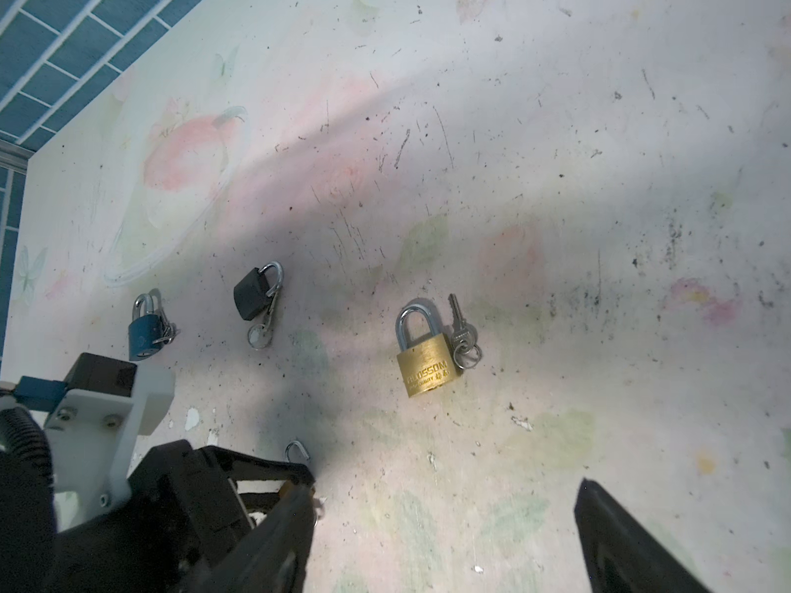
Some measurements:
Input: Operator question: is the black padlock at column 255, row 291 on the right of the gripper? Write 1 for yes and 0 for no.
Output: 0
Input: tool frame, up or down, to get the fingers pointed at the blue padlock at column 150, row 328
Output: down
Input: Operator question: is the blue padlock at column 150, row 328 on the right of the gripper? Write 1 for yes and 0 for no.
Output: 0
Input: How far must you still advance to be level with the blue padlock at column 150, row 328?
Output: 230 mm
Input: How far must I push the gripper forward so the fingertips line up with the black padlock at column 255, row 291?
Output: 189 mm
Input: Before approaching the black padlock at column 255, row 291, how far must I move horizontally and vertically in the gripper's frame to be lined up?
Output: 147 mm to the left, 22 mm down
